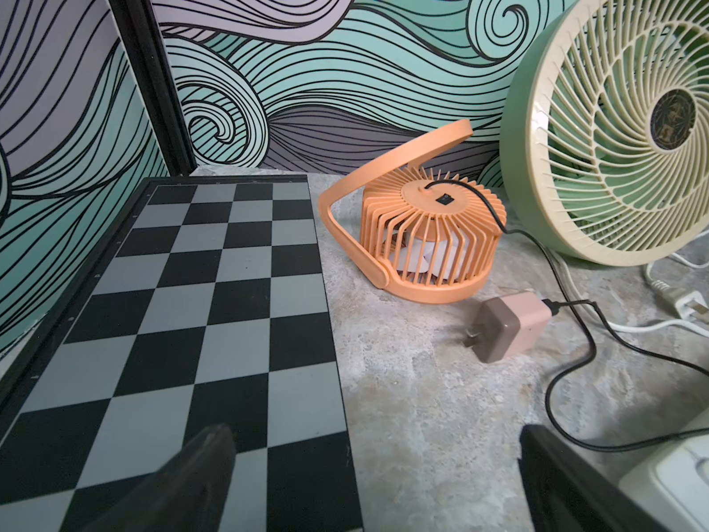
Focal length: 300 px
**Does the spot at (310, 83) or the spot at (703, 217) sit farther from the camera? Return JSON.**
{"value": "spot at (310, 83)"}

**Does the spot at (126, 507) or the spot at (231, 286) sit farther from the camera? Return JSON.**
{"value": "spot at (231, 286)"}

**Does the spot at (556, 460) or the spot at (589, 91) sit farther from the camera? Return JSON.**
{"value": "spot at (589, 91)"}

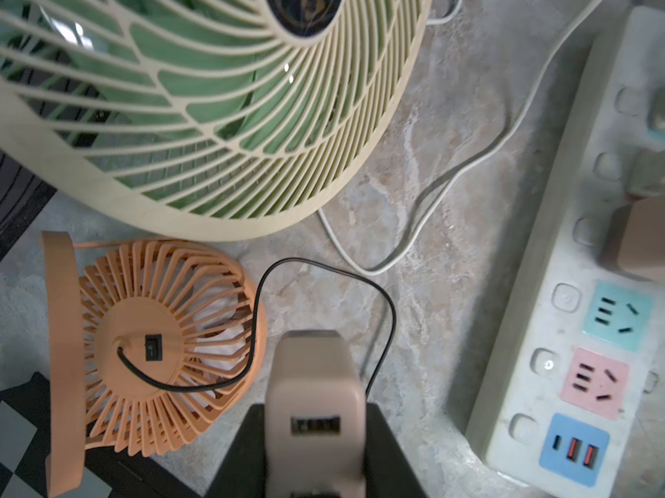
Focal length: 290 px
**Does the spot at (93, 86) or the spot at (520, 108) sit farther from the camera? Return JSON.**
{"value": "spot at (520, 108)"}

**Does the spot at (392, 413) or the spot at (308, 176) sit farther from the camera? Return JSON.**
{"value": "spot at (392, 413)"}

